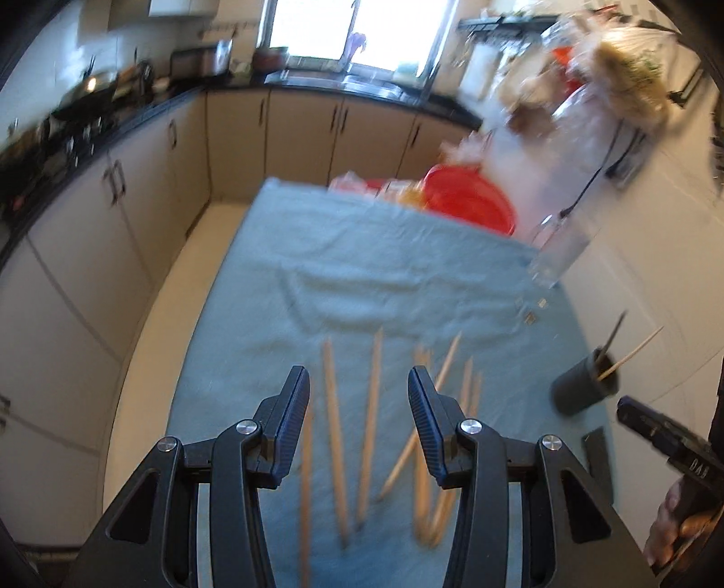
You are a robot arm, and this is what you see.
**i need the depth for the spot at pixel (435, 506)**
226 mm.

**Range to the spot at pixel (402, 95)?**
1232 mm.

**Determine the additional camera distance of the spot at pixel (397, 134) over the spot at pixel (480, 190).**
334 mm.

**What's the distance from my viewpoint to the spot at pixel (479, 148)?**
1057 mm.

